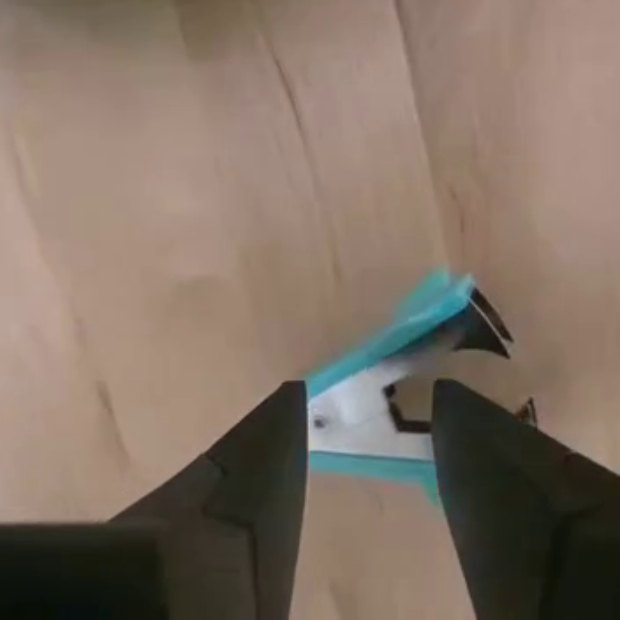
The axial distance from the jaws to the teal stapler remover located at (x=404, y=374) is 0.013 metres.
